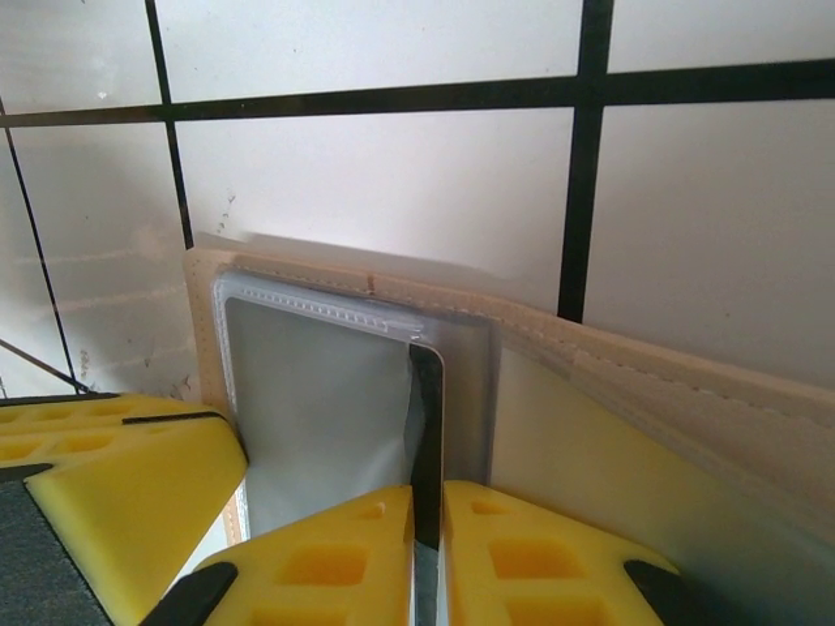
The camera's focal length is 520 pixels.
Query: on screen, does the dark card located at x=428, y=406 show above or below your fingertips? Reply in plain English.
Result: In the image, the dark card located at x=428, y=406 is above the fingertips.
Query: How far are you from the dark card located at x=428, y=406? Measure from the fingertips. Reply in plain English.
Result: roughly 1.9cm
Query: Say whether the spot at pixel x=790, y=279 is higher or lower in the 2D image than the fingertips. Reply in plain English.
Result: In the 2D image, the spot at pixel x=790, y=279 appears higher than the fingertips.
